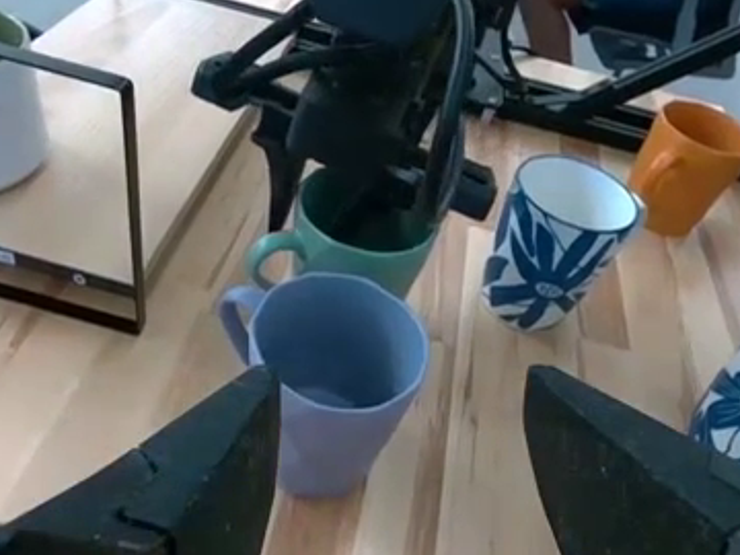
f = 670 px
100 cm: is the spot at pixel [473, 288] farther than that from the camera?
No.
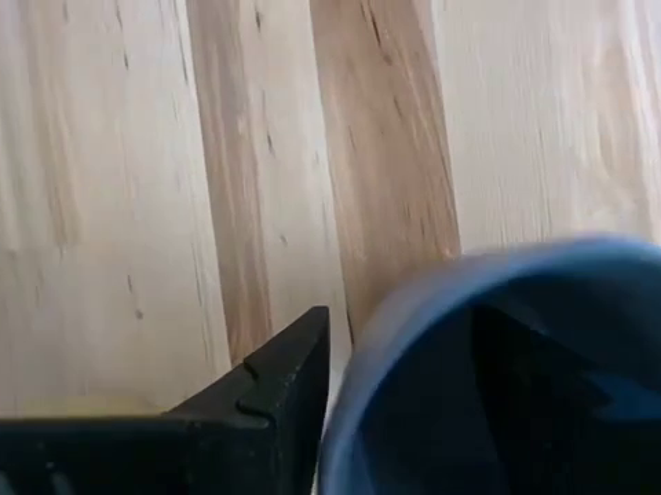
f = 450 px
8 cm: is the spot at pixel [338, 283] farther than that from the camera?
Yes.
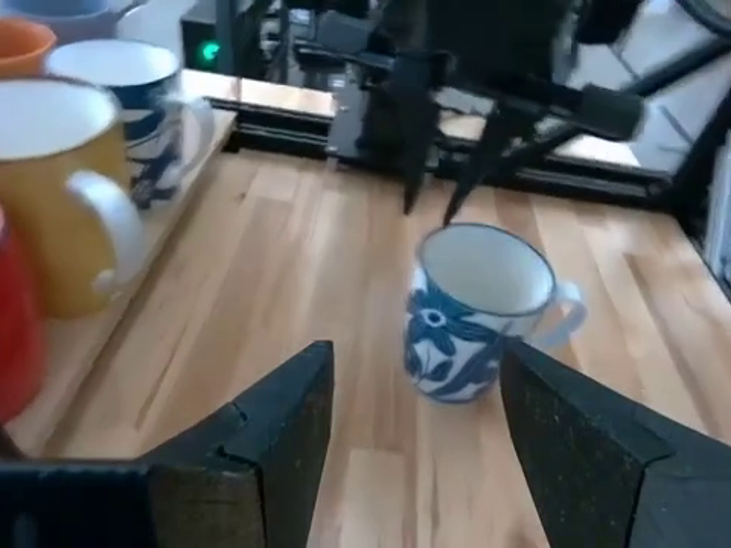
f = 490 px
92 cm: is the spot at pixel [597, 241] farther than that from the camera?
No.
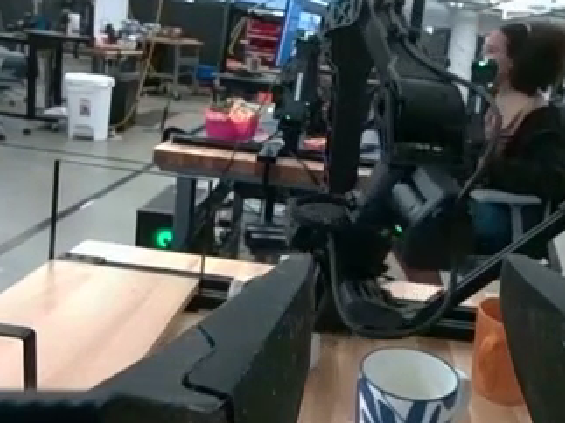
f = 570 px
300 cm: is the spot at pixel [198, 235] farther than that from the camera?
No.
